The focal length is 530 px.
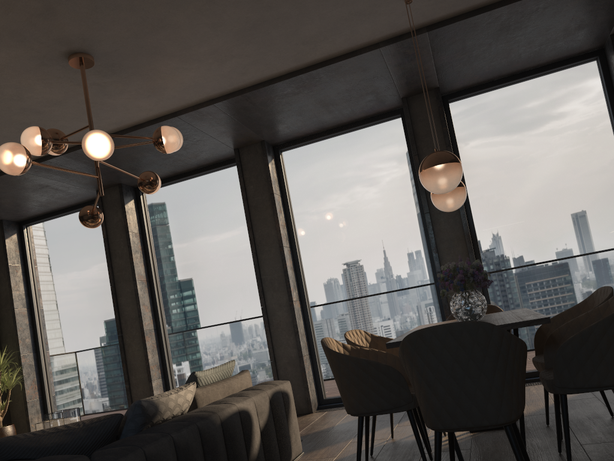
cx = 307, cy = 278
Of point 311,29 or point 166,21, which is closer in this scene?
point 166,21

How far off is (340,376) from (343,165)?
3433 mm

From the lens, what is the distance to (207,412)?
267cm

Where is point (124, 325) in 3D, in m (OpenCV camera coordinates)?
(-2.21, 0.56, 6.40)

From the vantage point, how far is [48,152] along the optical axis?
3.51m

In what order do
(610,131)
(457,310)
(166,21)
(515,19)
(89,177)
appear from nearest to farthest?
(457,310) → (166,21) → (515,19) → (610,131) → (89,177)

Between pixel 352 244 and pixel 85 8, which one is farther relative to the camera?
pixel 352 244

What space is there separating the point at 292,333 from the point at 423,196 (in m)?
1.98

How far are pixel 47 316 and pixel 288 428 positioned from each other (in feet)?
16.5

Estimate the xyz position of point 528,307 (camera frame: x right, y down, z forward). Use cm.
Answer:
(219, 28, 522)

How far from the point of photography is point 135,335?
635 centimetres

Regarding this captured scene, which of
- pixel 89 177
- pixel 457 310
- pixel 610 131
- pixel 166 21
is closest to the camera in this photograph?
pixel 457 310

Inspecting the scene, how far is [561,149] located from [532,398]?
96.8 inches

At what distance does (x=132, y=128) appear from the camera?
500 cm

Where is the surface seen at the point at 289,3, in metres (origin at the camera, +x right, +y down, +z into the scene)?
(-0.11, -1.84, 3.54)

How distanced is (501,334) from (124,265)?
526cm

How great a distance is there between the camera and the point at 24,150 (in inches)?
121

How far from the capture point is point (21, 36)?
339cm

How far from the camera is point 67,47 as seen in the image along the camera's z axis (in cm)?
359

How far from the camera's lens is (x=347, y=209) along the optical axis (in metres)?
5.83

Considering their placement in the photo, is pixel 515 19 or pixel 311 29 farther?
pixel 515 19

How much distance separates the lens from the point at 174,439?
2285 mm

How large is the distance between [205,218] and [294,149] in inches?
53.4
